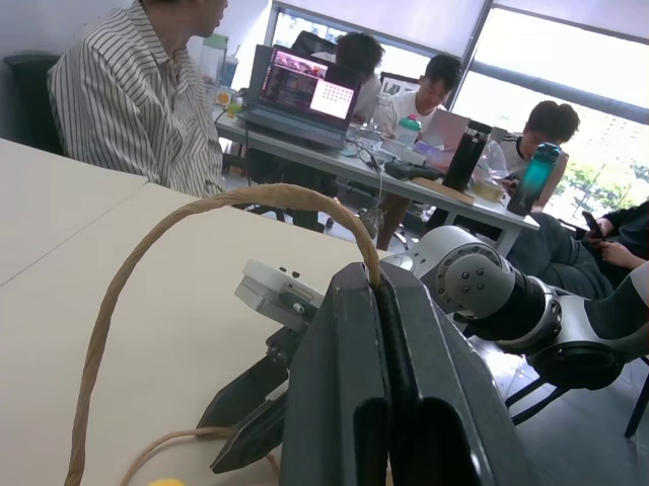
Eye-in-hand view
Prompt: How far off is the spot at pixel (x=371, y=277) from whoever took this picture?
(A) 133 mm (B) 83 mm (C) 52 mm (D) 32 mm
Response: B

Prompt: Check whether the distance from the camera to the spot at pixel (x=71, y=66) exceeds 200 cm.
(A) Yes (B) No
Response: B

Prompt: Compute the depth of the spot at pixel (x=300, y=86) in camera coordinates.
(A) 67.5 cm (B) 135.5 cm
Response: B

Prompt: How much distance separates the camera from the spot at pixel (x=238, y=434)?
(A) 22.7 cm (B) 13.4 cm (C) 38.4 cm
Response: A

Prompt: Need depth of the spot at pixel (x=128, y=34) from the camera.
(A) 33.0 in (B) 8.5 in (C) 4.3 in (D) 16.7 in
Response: A

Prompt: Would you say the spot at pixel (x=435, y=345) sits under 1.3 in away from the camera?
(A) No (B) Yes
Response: A

